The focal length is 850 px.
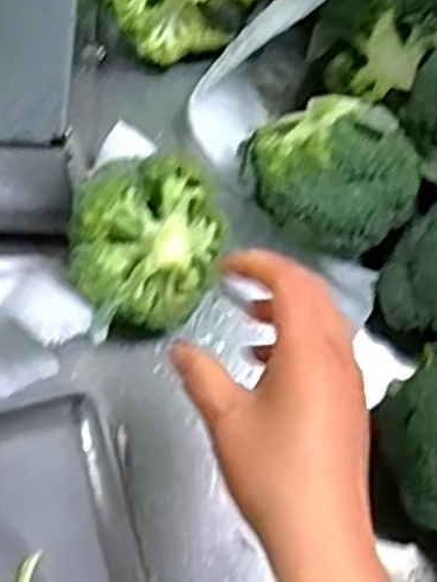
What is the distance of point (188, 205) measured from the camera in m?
0.580

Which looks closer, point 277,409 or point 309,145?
point 277,409

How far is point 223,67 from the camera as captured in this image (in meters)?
0.633

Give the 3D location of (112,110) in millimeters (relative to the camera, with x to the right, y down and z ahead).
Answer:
(-84, -144, 674)

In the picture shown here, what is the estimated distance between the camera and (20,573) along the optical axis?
47.0cm

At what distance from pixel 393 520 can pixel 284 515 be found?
0.295 m

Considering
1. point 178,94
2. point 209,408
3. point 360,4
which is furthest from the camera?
point 178,94

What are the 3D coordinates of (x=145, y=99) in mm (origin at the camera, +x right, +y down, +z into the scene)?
(-59, -155, 689)

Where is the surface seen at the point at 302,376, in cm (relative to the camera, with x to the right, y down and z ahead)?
(3.5, 3.6, 36.5)

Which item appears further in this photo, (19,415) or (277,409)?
(19,415)

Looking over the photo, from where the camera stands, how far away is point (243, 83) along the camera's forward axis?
0.681 m

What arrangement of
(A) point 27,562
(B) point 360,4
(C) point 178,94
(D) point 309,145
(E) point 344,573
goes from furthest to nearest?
(C) point 178,94
(B) point 360,4
(D) point 309,145
(A) point 27,562
(E) point 344,573

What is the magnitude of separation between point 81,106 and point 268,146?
167 mm

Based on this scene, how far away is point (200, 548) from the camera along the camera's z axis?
1.904 feet

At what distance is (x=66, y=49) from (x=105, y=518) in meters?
0.278

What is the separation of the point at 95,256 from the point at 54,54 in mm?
132

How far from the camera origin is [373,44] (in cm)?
63.2

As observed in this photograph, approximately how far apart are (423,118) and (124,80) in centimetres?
24.8

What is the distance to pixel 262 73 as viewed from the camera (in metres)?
0.709

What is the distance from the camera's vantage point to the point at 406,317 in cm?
60.3

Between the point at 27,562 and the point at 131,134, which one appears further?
the point at 131,134

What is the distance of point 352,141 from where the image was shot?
1.811ft

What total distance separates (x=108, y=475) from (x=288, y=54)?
0.388 m
